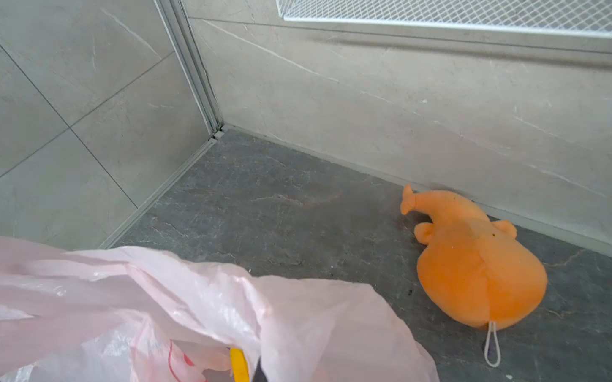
**Question:** Is it the spot at pixel <587, 87> or the spot at pixel <172, 22> that's farther from the camera? Use a full sentence.
**Answer:** Of the two, the spot at pixel <587, 87> and the spot at pixel <172, 22>, the farther is the spot at pixel <172, 22>.

**Question:** What's the z-distance of the spot at pixel <315, 1> from the camera? In cm, please. Use a full sentence.
**Answer:** The scene depth at the spot at pixel <315, 1> is 33.4 cm.

**Question:** What's the depth of the spot at pixel <297, 101> in this frame? In cm, please. Use a full sentence.
**Answer:** Along the camera's viewing axis, the spot at pixel <297, 101> is 57.2 cm out.

